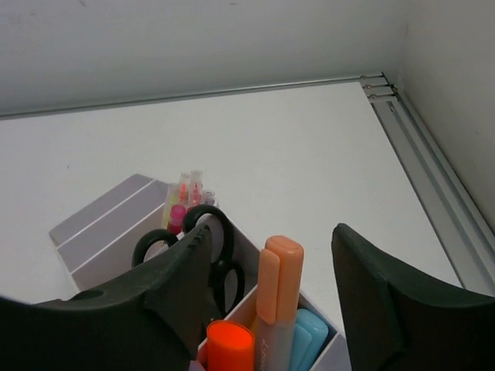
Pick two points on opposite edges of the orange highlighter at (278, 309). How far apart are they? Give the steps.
Actual span ≈ 2.1 cm
Endpoints: (256, 307), (296, 311)
Span in the image = √((296 - 256)² + (311 - 307)²) = 40 px
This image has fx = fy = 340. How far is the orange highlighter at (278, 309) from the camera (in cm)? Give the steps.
Depth = focal length × actual span / span in the image = 340 × 2.1 / 40 = 17.9 cm
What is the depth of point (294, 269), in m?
0.17
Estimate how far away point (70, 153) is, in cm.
46.3
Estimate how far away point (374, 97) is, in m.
0.53
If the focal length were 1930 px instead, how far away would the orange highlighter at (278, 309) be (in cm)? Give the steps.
Depth = focal length × actual span / span in the image = 1930 × 2.1 / 40 = 101.3 cm
